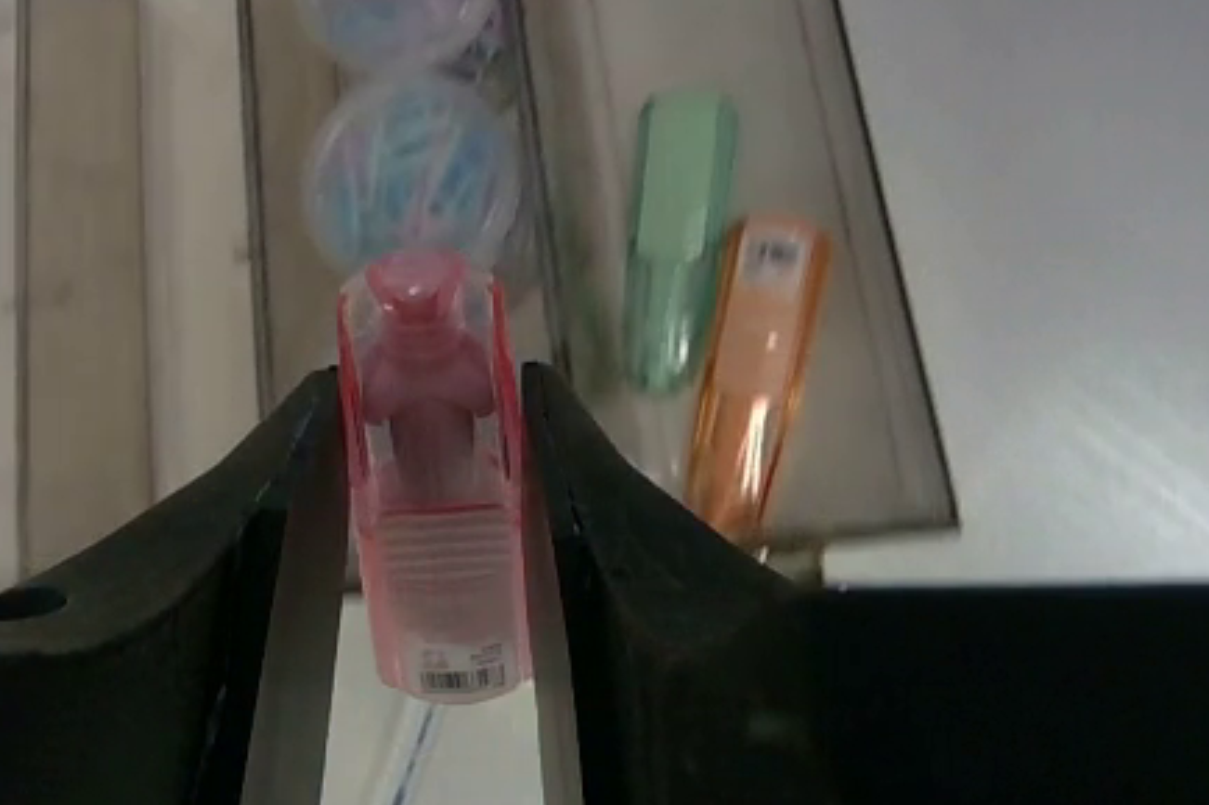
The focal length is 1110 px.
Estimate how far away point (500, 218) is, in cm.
28.2
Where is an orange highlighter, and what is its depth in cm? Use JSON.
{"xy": [778, 257], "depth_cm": 28.8}
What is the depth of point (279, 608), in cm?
8.9
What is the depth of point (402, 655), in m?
0.135
